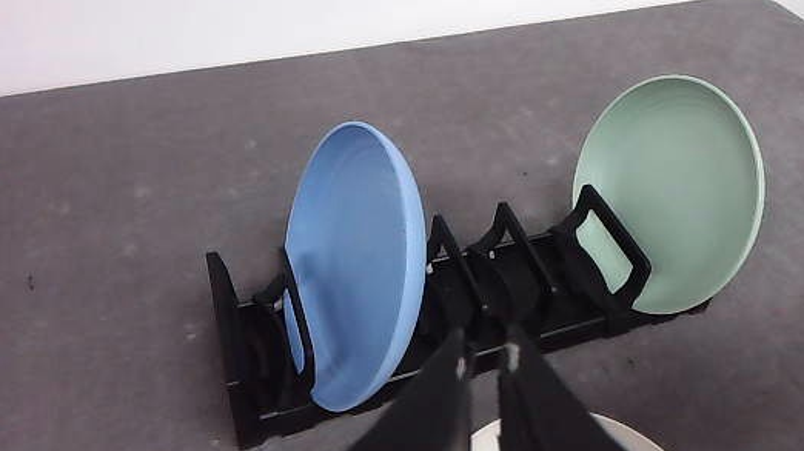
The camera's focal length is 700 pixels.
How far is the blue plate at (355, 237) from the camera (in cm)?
47.7
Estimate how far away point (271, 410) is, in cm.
49.0
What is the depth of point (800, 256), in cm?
70.0
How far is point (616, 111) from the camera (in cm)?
63.0
